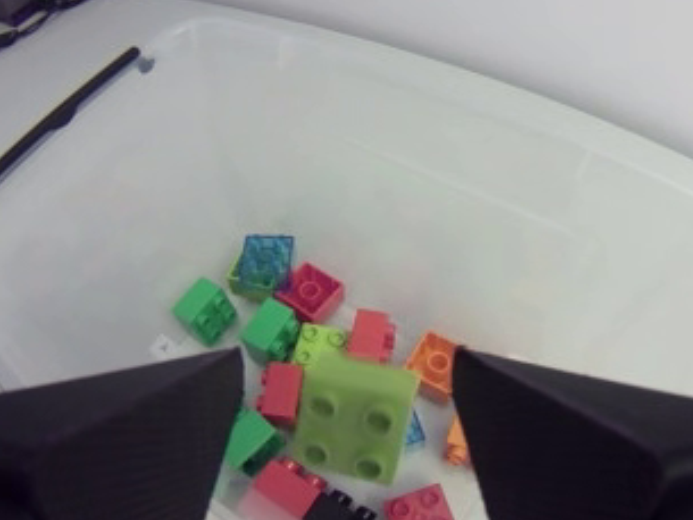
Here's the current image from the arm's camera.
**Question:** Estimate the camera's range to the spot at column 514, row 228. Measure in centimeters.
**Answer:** about 21.6 centimeters

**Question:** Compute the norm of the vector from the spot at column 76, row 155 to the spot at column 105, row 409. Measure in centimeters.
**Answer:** about 19.4 centimeters

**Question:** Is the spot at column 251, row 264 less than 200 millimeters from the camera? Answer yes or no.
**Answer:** no

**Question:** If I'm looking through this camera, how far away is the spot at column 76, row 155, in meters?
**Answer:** about 0.217 meters

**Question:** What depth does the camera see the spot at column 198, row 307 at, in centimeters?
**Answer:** about 31.2 centimeters

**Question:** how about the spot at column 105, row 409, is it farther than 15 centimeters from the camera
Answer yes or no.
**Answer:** no

